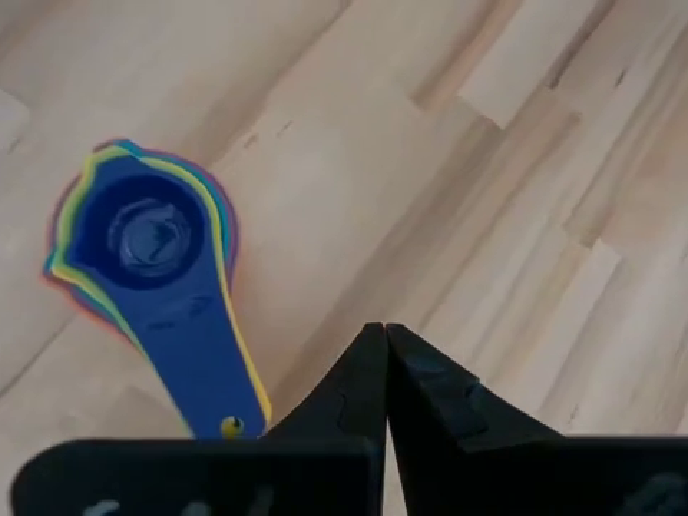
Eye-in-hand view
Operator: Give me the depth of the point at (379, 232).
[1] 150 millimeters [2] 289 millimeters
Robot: 2
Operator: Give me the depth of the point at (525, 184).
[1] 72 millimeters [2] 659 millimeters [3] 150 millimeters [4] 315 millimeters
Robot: 4
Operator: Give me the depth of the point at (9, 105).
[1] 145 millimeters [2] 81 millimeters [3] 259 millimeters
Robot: 3
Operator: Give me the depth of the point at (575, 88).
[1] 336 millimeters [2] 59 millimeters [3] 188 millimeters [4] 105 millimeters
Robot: 1
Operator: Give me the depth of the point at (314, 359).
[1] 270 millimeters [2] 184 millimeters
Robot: 1
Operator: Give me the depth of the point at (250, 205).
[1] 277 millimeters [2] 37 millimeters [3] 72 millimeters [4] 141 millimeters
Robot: 1
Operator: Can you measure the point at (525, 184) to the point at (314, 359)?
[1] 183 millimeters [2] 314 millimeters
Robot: 1
